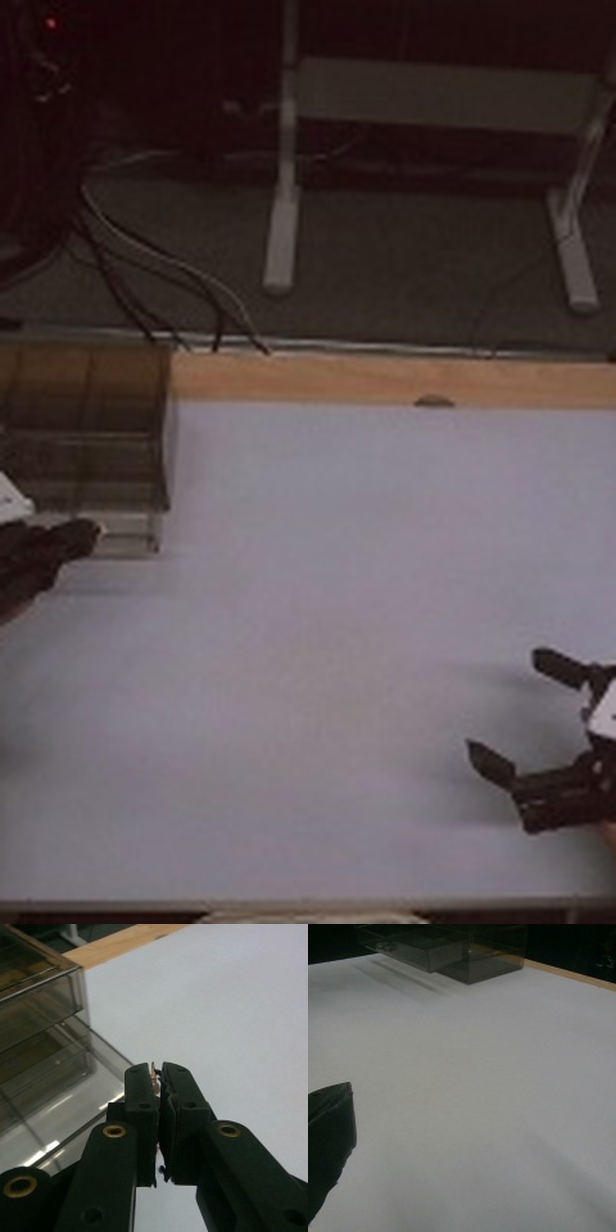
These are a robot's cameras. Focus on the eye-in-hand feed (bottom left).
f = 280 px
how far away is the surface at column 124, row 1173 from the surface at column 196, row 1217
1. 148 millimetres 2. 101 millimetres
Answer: 1
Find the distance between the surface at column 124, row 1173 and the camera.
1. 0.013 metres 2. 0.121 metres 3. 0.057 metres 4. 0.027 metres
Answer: 3
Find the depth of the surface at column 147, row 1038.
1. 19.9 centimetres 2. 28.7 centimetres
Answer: 2
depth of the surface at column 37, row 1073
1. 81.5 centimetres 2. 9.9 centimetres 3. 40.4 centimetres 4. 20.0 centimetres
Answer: 4
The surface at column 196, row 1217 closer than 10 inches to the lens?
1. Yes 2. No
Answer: 1
